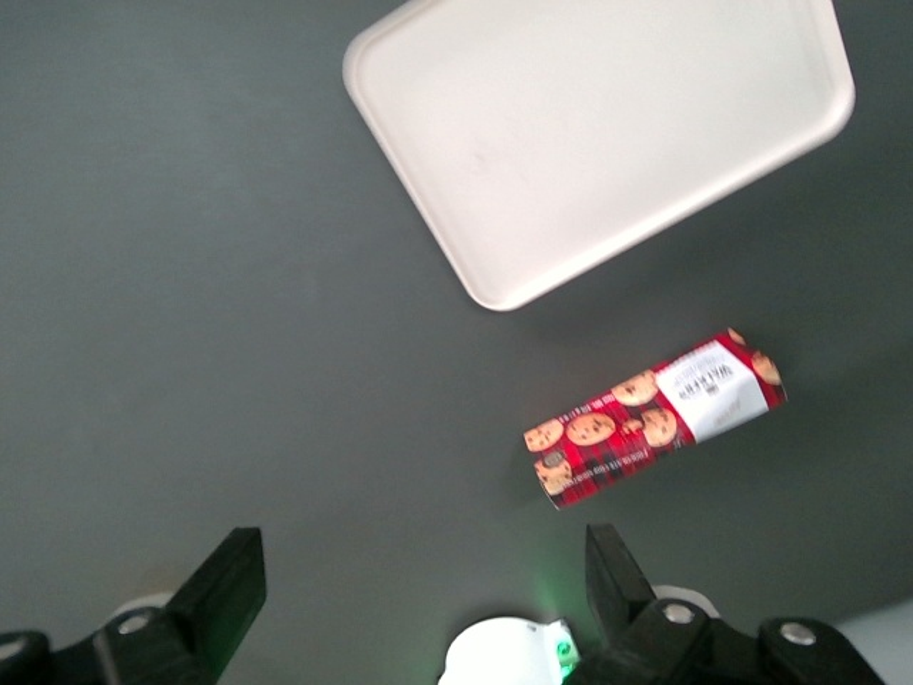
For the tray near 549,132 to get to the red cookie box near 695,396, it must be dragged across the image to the right.
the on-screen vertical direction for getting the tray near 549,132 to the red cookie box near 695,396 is down
